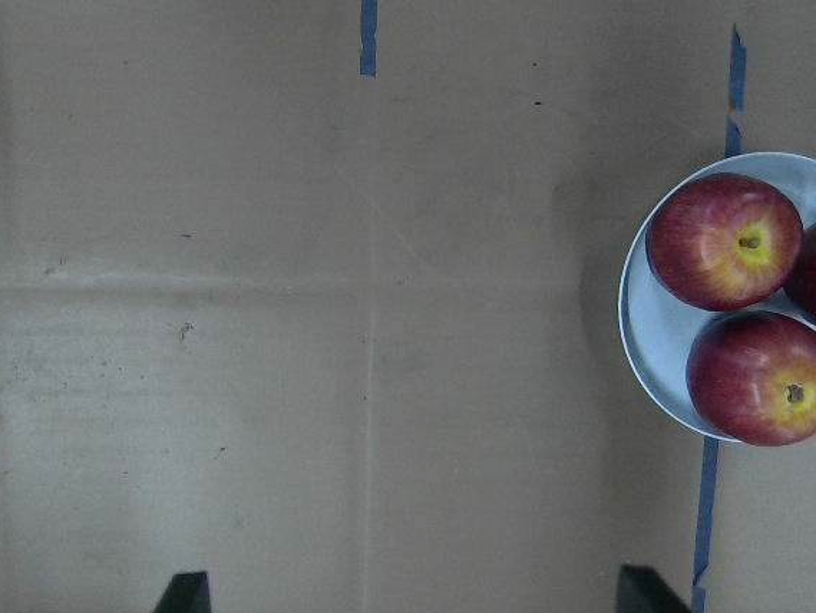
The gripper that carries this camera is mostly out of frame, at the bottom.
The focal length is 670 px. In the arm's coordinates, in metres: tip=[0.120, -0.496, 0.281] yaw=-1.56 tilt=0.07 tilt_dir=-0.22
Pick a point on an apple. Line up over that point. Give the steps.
Apple: pixel (724, 237)
Spot straight below the gripper: (373, 412)
Gap right in the image ≈ 0.190 m
Gap up in the image ≈ 0.102 m
Image right, in the arm's axes = (cos(yaw), sin(yaw)) = (cos(-1.56), sin(-1.56)) = (0.011, -1.000)
Image up, in the arm's axes = (-sin(yaw), cos(yaw)) = (1.000, 0.011)
Move = gap right × image right + gap up × image up = 0.190 × (0.011, -1.000) + 0.102 × (1.000, 0.011) = (0.104, -0.189) m
New position = tip + move = (0.120, -0.496) + (0.104, -0.189) = (0.224, -0.685) m
Length of the move = √(0.104² + (-0.189)²) = 0.216 m
Lined up before moving (within 0.02 m)? 0.216 ≥ 0.02, so no
